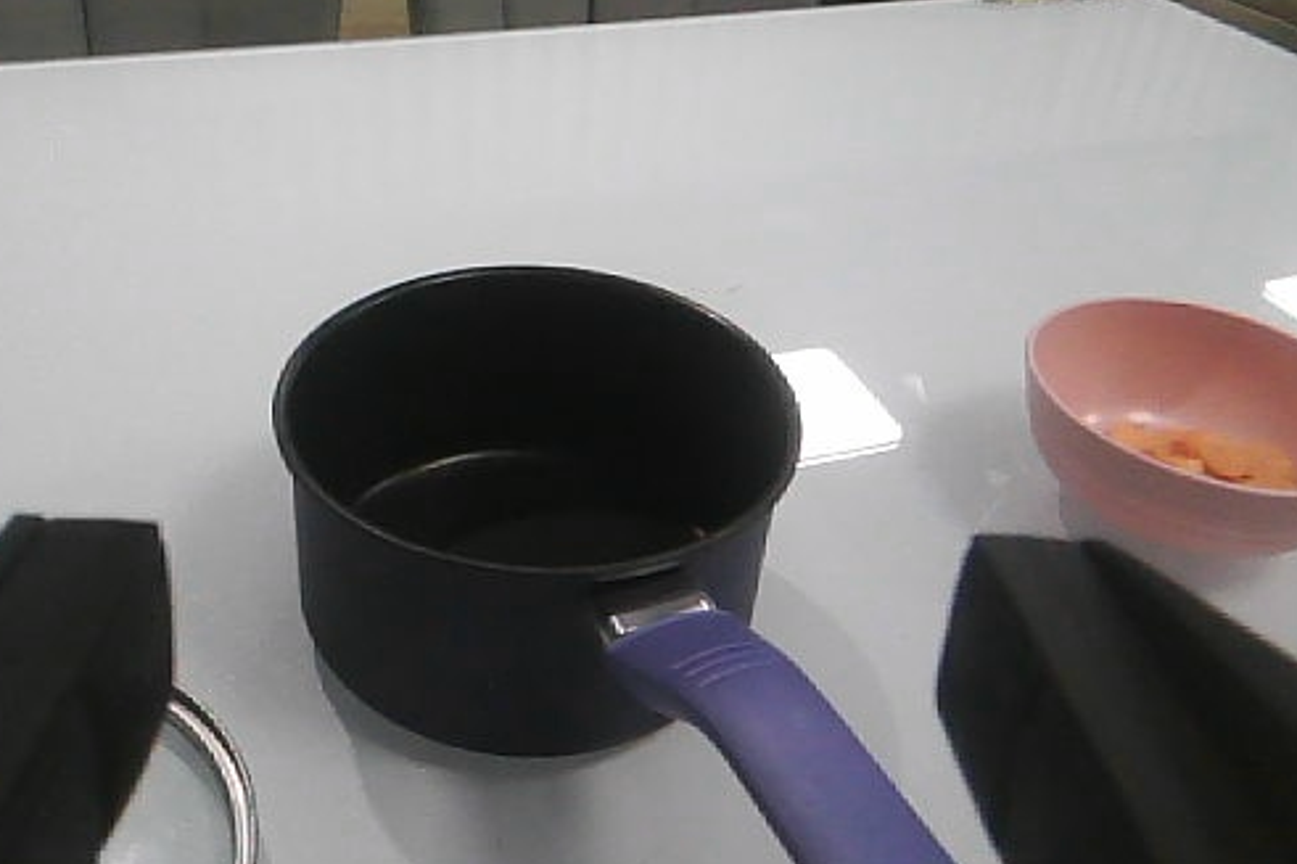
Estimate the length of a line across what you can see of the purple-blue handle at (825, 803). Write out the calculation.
Physical span ≈ 2.9 cm
Edges: (779, 841), (875, 762)
Apparent span = √((875 - 779)² + (841 - 762)²) = 124 px
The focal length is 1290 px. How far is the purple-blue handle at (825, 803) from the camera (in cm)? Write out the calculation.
Depth = focal length · physical span / apparent span = 1290 · 2.9 / 124 = 30.2 cm
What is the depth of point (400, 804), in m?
0.389
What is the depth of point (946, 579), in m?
0.485
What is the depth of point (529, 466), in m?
0.515
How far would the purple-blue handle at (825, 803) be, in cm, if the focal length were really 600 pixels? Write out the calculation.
Depth = focal length · physical span / apparent span = 600 · 2.9 / 124 = 14.0 cm
